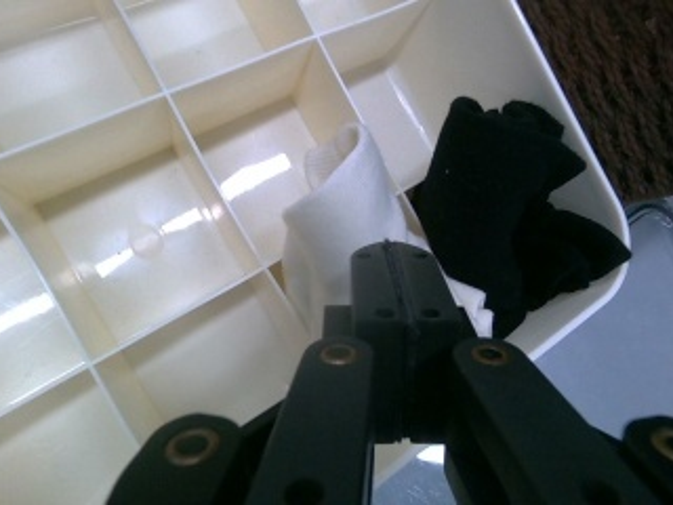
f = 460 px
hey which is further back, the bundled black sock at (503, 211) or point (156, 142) point (156, 142)
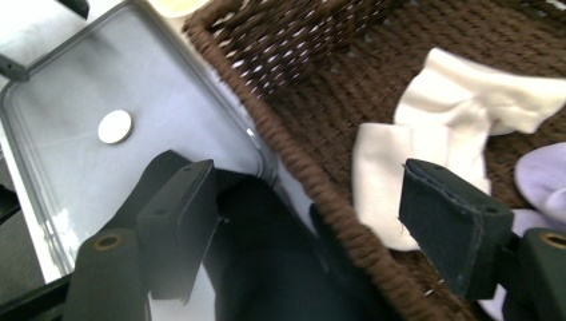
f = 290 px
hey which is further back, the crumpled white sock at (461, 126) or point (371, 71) point (371, 71)
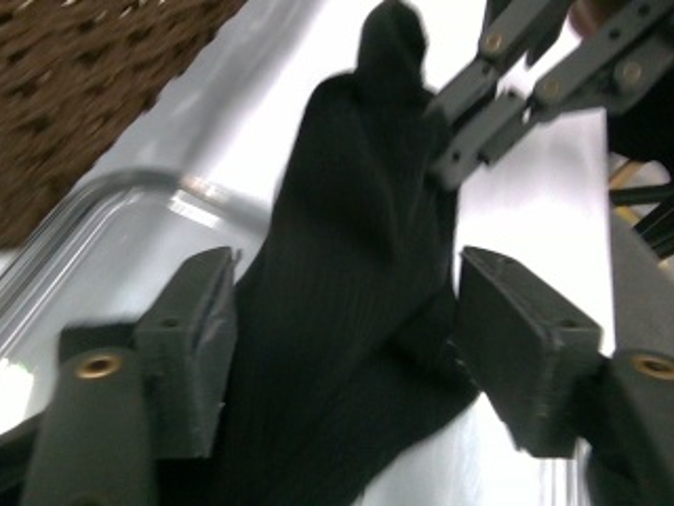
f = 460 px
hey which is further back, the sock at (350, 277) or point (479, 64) point (479, 64)
